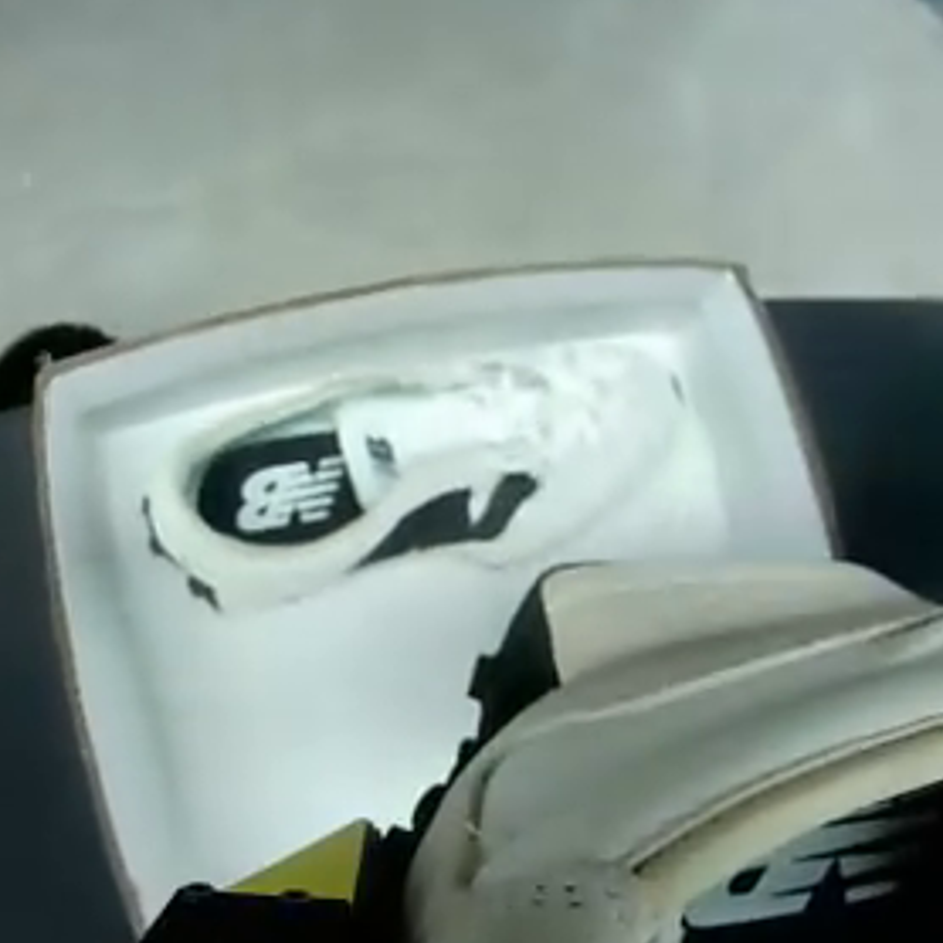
Query: If paint floods the photo upward from the bottom, does the shoe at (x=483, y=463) stay clear of it longer than the white shoebox?
Result: Yes
Query: If this photo were flipped left to right, would the white shoebox appear to the right or left of the shoe?
Result: Right
Query: If this image were projected onto a see-through screen, is the white shoebox on the left or right for viewers behind the screen?
Result: Right
